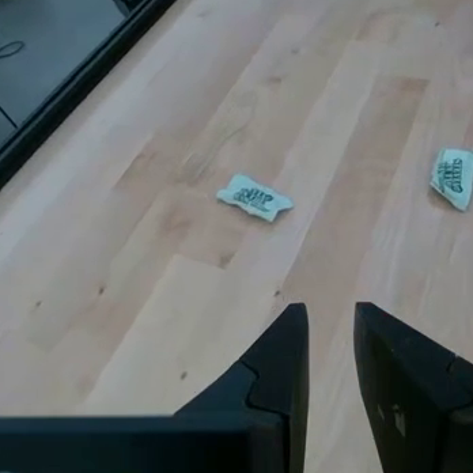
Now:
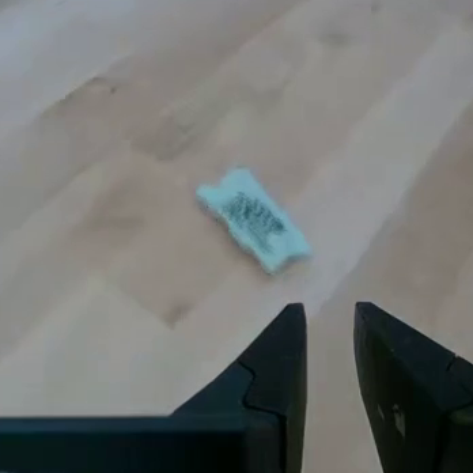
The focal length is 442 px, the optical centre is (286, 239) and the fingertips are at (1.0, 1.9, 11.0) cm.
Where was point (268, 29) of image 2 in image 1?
[232, 90]
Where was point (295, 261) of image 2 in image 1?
[284, 211]
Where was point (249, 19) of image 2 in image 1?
[218, 89]
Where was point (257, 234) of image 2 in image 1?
[257, 205]
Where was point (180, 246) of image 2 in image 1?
[216, 226]
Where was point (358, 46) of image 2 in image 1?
[291, 81]
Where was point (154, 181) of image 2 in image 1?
[190, 198]
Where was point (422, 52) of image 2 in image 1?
[333, 68]
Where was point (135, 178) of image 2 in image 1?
[179, 201]
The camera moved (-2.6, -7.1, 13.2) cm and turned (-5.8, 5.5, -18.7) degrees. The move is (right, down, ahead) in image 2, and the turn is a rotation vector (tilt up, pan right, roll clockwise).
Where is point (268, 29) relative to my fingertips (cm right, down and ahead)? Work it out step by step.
In image 1: (232, 90)
Lens distortion: small
Corrected for the turn = (232, 90) rotated by (5.8, -5.5, 18.7) degrees = (247, 20)
Disparity in x = 247 - 268 = -21 px
Pixels from centre = 247 - 286 = -39 px
Depth = (focal length * move right - pixels from centre * move ahead) / disparity = (442 * (-2.6) - (-39) * 13.2) / (-21) = (-1149.2 - (-514.8)) / (-21) = -634.4 / (-21) = 30.2 cm
Right of the camera ~ -1.2 cm
Down from the camera ~ -14.5 cm
From the fingertips = (right, down, depth) - fingertips = (-1.2, -14.5, 30.2) - (1.0, 1.9, 11.0) = (-2.2, -16.4, 19.2) cm
Between the fingers? no
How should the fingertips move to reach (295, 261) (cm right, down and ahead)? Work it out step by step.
In image 1: (284, 211)
Lens distortion: small
Corrected for the turn = (284, 211) rotated by (5.8, -5.5, 18.7) degrees = (258, 160)
Disparity in y = 160 - 261 = -101 px
Pixels from centre = 160 - 239 = -79 px
Depth = (focal length * move down - pixels from centre * move ahead) / disparity = (442 * (-7.1) - (-79) * 13.2) / (-101) = (-3138.2 - (-1042.8)) / (-101) = -2095.4 / (-101) = 20.7 cm
Right of the camera = (x - centre x) * depth / focal length = (295 - 286) * 20.7 / 442 = 0.4 cm
Down from the camera = (y - centre y) * depth / focal length = (261 - 239) * 20.7 / 442 = 1.0 cm
From the fingertips = (right, down, depth) - fingertips = (0.4, 1.0, 20.7) - (1.0, 1.9, 11.0) = (-0.6, -0.9, 9.7) cm
Between the fingers? no
